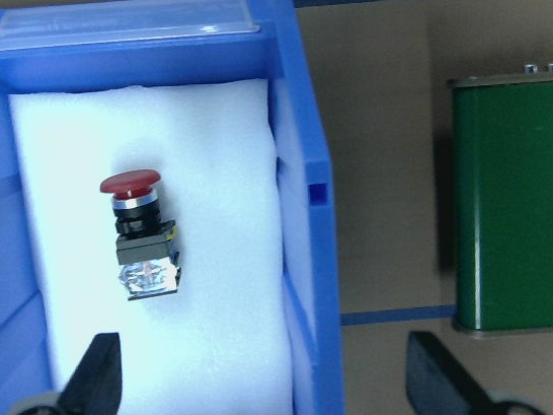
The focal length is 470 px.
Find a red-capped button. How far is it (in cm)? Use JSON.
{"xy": [133, 184], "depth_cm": 28.0}
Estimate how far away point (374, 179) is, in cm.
34.5
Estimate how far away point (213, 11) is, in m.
0.274
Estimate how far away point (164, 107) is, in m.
0.307
